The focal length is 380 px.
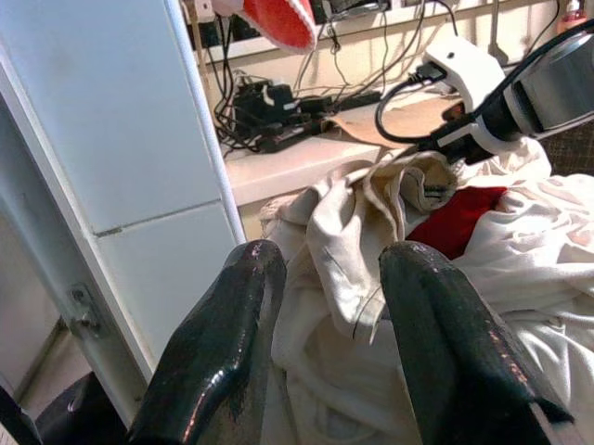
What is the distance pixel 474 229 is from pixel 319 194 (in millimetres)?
135

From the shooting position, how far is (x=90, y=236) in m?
0.34

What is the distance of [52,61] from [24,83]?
0.085ft

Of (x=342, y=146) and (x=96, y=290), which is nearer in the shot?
(x=96, y=290)

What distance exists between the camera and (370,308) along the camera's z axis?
0.936ft

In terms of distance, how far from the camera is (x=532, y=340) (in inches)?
10.90

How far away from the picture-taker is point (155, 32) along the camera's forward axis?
30.5 cm

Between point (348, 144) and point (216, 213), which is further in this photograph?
point (348, 144)

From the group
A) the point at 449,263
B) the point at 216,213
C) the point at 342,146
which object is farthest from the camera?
the point at 342,146

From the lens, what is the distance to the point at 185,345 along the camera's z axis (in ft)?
0.20

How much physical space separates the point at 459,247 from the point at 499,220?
0.04 metres

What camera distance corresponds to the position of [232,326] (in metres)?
0.06

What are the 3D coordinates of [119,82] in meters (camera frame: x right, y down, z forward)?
(-0.145, -0.114, 0.307)

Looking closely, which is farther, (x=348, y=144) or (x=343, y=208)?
(x=348, y=144)

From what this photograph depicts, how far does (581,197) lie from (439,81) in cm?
16.2

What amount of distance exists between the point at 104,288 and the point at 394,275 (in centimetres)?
33.1

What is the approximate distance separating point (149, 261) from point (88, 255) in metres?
0.05

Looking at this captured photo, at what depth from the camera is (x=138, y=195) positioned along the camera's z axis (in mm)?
342

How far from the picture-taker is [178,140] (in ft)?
1.11

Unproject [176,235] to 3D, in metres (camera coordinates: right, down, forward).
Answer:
(-0.117, 0.012, 0.368)

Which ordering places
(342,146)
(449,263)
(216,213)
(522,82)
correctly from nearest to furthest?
(449,263) → (522,82) → (216,213) → (342,146)

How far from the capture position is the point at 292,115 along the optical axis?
98.9cm

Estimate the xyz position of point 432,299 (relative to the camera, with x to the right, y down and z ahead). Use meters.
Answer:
(0.025, 0.014, 0.070)
